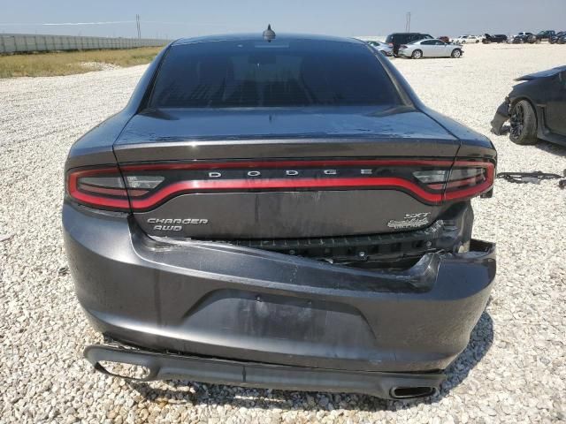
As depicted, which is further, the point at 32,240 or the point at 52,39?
the point at 52,39

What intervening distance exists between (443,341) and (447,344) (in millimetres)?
31

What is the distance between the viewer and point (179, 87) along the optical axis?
7.69 ft

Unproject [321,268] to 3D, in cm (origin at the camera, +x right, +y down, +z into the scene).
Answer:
(14, 20, 154)

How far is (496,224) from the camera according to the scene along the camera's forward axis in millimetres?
4023

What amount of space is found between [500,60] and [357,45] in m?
28.2

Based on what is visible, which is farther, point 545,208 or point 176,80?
point 545,208

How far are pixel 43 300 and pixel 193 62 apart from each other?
1.77 metres

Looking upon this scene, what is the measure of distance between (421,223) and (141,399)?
1480 millimetres

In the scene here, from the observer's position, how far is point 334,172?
5.12 ft

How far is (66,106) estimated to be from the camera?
1094 cm

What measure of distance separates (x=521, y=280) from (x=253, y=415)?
7.13ft

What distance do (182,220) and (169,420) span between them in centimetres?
95

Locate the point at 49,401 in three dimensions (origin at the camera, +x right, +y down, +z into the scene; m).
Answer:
(-1.08, 0.88, 2.01)

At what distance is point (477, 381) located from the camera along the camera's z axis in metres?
2.15

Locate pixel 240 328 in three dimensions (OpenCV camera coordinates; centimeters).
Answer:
(-15, 41, 155)

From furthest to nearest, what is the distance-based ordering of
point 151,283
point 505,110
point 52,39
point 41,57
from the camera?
point 52,39, point 41,57, point 505,110, point 151,283

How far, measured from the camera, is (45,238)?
369 centimetres

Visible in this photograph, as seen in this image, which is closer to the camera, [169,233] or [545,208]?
[169,233]

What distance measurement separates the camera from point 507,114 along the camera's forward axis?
23.5 feet

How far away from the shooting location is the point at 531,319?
2.65 m

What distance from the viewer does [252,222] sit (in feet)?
5.20

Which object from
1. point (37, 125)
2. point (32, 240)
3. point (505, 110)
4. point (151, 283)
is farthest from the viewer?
point (37, 125)
